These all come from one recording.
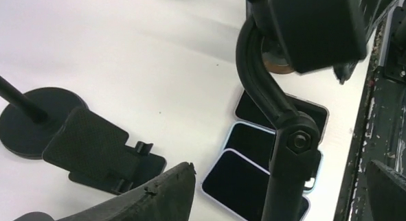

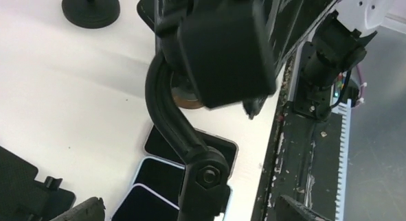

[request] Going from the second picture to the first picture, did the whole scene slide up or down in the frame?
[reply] up
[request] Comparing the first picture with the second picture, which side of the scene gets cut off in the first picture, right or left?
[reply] right
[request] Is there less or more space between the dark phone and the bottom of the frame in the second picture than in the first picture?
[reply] less
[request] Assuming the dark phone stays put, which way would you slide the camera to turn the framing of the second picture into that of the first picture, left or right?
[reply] left
